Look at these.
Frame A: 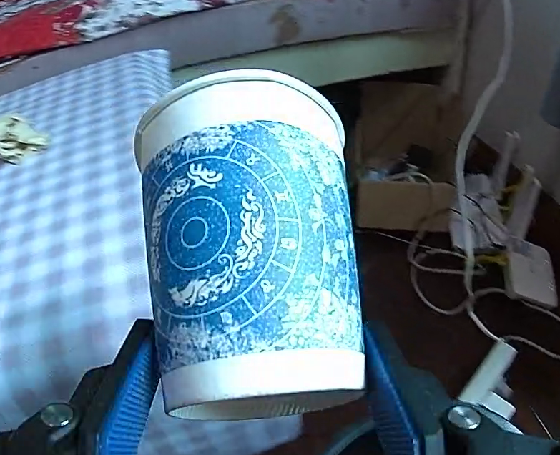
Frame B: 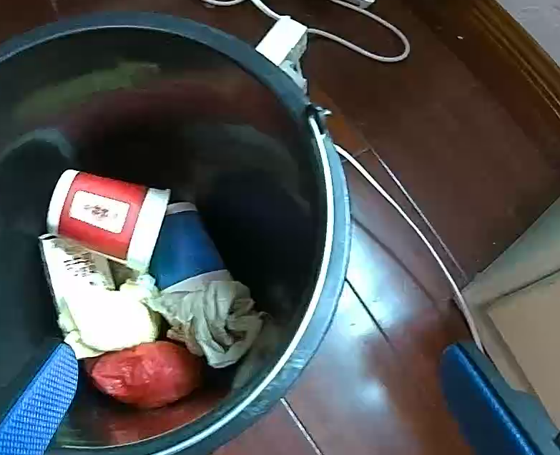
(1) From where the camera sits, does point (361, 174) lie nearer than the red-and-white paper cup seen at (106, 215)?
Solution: No
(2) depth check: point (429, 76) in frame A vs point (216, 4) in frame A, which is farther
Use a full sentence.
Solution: Of point (429, 76) in frame A and point (216, 4) in frame A, the one with the larger depth is point (429, 76) in frame A.
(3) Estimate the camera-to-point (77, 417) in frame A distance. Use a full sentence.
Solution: From where the picture was taken, point (77, 417) in frame A is about 0.074 m away.
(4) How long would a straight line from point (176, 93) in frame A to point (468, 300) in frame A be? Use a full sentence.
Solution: The straight-line distance between point (176, 93) in frame A and point (468, 300) in frame A is 0.744 m.
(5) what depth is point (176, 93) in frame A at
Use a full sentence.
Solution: Looking through the camera, point (176, 93) in frame A is about 0.113 m away.
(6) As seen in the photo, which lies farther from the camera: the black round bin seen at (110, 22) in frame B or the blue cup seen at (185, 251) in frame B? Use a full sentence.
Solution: Of the pair the black round bin seen at (110, 22) in frame B and the blue cup seen at (185, 251) in frame B, the one farther out is the blue cup.
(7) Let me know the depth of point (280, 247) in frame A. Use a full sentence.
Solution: The camera sees point (280, 247) in frame A at a depth of 0.095 m.
